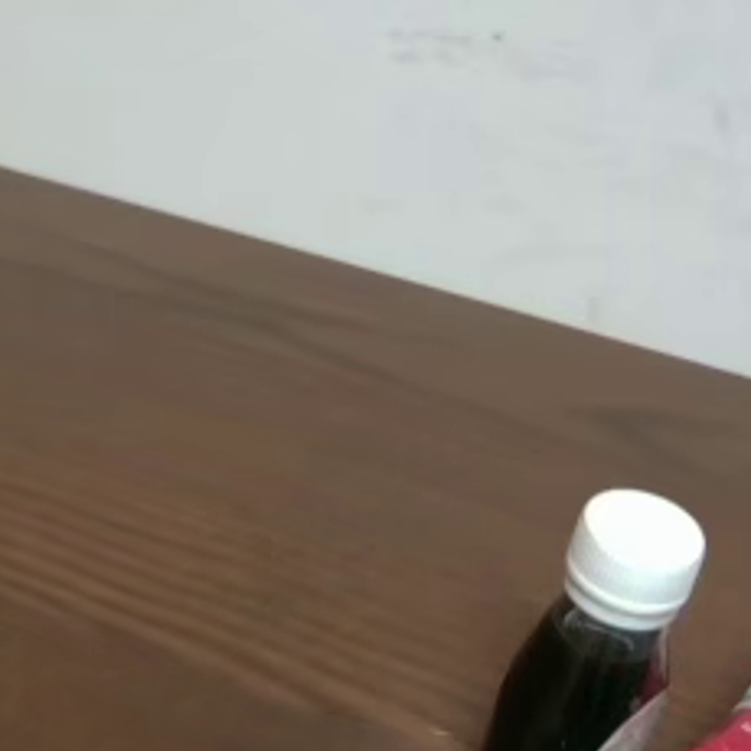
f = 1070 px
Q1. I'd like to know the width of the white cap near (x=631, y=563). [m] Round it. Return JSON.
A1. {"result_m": 0.03}

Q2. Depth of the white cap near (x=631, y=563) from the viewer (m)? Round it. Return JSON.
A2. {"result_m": 0.24}

